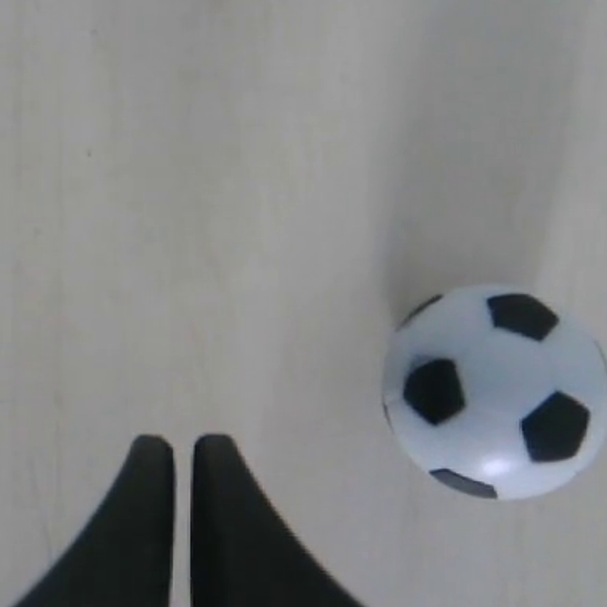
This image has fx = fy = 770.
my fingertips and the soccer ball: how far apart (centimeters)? 4.9 cm from the fingertips.
